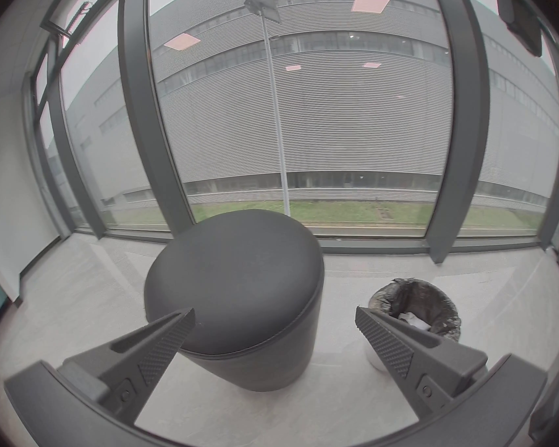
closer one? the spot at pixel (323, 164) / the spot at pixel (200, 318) The spot at pixel (200, 318).
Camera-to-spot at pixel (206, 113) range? 691 mm.
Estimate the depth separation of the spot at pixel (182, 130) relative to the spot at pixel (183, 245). 448 mm.
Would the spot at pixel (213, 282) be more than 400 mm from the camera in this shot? No.
